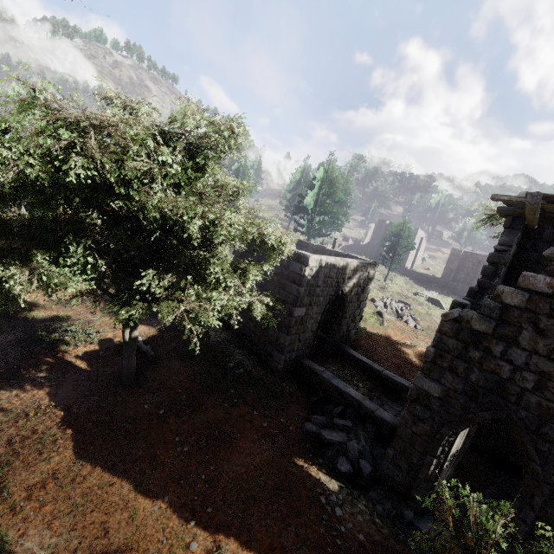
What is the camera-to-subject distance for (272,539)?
600cm

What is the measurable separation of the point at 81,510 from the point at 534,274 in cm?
1071

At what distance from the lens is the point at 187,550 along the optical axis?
555 centimetres

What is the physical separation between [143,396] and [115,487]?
2.70 meters

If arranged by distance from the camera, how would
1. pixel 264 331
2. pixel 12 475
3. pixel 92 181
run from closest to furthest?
pixel 92 181, pixel 12 475, pixel 264 331

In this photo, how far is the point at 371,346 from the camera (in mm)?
16109

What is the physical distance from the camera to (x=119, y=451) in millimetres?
6867

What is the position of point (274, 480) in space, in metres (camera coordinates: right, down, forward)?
(-0.06, 5.30, 7.20)

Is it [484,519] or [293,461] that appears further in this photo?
[293,461]

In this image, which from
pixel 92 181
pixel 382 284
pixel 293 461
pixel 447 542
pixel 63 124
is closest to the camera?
pixel 447 542

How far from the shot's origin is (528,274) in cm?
608

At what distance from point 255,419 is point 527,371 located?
7270 mm

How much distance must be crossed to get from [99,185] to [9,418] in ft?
23.1

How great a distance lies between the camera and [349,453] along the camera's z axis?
343 inches

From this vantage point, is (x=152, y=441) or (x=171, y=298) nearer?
(x=171, y=298)

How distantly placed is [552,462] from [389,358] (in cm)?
997

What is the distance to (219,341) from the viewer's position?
12.4m

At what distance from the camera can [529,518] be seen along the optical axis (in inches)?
237

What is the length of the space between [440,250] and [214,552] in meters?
68.1

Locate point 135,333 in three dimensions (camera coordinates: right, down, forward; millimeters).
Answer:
(-4275, 1713, 8367)

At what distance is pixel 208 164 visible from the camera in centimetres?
713

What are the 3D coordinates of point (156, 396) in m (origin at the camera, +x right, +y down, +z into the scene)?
(-3.72, 3.67, 8.53)
